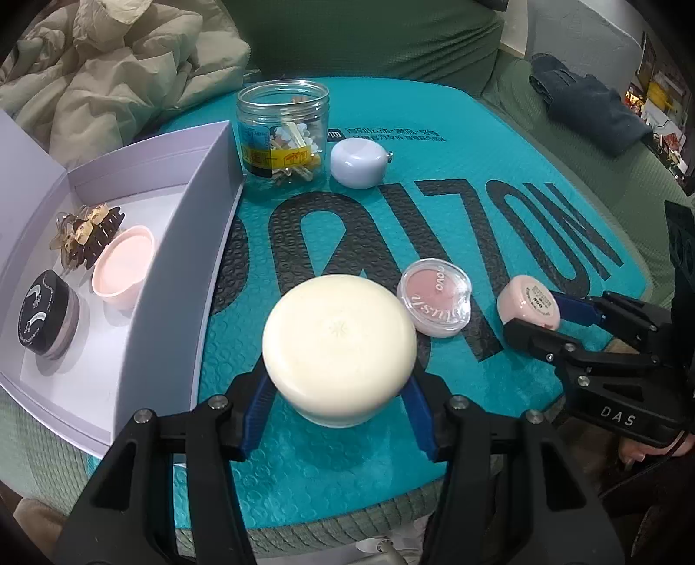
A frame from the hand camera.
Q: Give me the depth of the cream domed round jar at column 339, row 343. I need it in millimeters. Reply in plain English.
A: From the viewpoint of this photo, the cream domed round jar at column 339, row 343 is 78 mm away.
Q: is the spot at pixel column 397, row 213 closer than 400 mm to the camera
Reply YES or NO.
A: YES
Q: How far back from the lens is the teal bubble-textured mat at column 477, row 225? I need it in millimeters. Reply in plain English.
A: The photo places the teal bubble-textured mat at column 477, row 225 at a depth of 213 mm.
